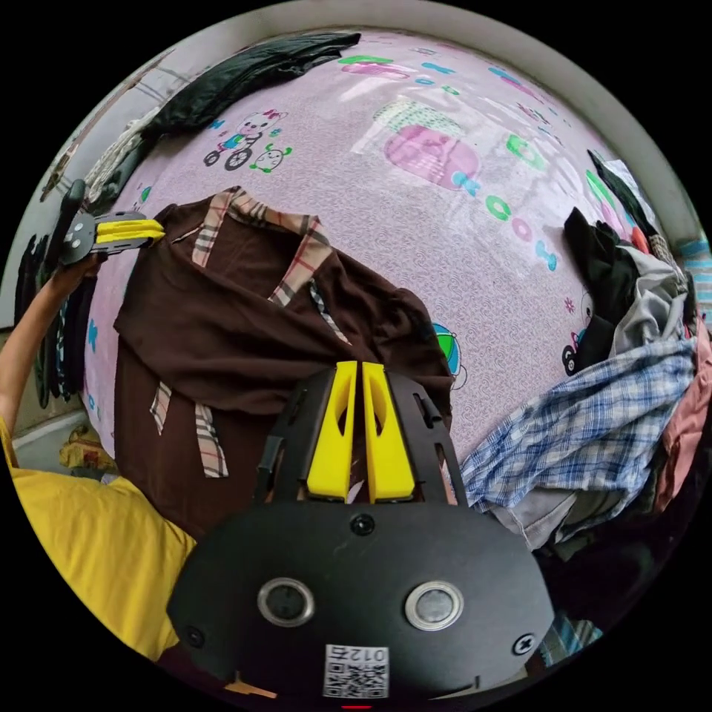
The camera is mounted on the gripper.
Operator: is pixel (356, 263) nearer to camera compared to pixel (189, 411)
Yes or no?
Robot: yes
Operator: Find the distance between pixel (383, 239) and the camera.
Robot: 23.5 centimetres
Operator: what depth is pixel (490, 407) at
Robot: 25.0 centimetres
Operator: Let me know the depth of pixel (199, 351).
Robot: 23.7 centimetres
